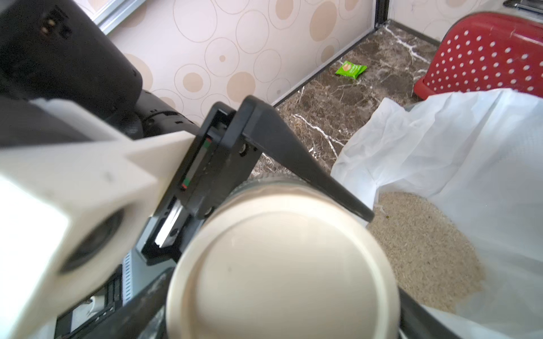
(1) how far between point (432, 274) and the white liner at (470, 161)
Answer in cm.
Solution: About 20.5 centimetres apart.
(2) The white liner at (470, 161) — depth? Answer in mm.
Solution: Somewhere near 248 millimetres.
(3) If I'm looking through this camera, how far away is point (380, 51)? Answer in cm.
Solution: It's roughly 61.5 centimetres from the lens.
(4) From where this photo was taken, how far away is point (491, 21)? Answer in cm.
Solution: Estimated at 32.4 centimetres.
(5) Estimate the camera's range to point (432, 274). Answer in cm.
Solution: About 33.5 centimetres.
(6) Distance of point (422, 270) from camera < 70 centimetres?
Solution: yes
